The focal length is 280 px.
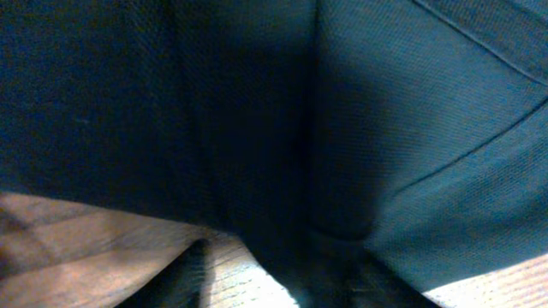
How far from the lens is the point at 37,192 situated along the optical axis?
0.307ft

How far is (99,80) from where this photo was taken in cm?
8.9

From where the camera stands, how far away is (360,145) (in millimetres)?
93

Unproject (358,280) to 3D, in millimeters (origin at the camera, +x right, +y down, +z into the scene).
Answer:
(22, 33, 72)

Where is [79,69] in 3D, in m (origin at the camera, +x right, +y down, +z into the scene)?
(-0.063, -0.027, 0.088)

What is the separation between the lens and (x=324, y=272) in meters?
0.099

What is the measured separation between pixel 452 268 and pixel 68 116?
15.0 centimetres

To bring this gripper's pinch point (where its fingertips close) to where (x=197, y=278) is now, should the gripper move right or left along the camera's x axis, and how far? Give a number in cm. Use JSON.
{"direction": "left", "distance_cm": 2.0}

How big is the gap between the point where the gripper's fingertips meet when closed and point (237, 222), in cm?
1.6

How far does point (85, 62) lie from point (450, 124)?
125 mm

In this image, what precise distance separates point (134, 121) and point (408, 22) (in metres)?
0.095

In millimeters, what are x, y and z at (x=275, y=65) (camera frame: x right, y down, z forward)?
(0, -29, 89)

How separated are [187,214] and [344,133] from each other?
2.37 inches

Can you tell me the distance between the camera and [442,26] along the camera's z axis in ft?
0.300

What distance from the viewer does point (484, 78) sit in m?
0.096

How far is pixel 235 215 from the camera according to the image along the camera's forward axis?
0.312 ft

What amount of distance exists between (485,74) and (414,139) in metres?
0.034

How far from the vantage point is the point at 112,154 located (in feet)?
0.307

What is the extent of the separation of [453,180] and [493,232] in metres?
0.029

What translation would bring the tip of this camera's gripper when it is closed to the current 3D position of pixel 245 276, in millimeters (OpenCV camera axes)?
(-10, 12, 9)

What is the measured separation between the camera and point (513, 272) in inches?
4.44

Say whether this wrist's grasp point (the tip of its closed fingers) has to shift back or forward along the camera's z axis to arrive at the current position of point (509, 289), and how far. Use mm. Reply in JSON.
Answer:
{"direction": "forward", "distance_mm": 18}
